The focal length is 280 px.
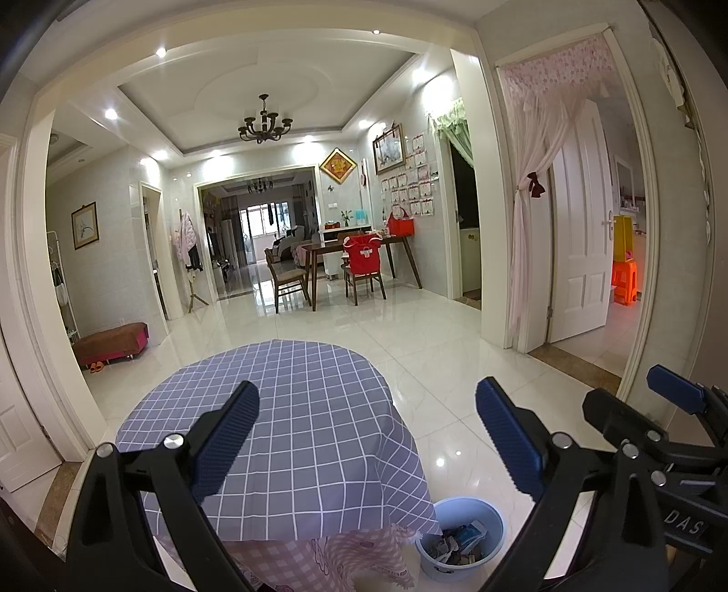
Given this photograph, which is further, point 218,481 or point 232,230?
point 232,230

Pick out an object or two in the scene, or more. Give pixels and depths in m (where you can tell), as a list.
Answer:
- white door [582,227]: 1.513 m
- grey-blue grid tablecloth [290,410]
- wooden dining table [327,247]: 3.223 m
- dark chandelier [264,125]: 2.518 m

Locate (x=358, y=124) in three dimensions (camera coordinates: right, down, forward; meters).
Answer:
(-0.109, -2.760, 3.626)

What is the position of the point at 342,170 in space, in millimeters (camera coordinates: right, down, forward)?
(-401, -2324, 4454)

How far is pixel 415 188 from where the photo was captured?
314.3 cm

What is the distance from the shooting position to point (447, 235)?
2832mm

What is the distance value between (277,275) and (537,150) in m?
3.036

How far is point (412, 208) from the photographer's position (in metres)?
3.313

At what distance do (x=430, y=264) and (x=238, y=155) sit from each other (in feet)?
11.670

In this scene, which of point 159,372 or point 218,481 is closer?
point 218,481

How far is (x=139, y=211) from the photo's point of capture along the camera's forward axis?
8.101 ft

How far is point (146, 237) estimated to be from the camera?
266.2 centimetres

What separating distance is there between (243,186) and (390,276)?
10.859 feet

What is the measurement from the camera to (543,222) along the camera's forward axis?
1481mm

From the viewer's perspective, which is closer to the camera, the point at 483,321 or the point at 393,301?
the point at 483,321

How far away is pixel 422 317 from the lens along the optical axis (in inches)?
108.15

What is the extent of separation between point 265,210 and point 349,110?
8.493ft

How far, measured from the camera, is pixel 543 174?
1.383 meters
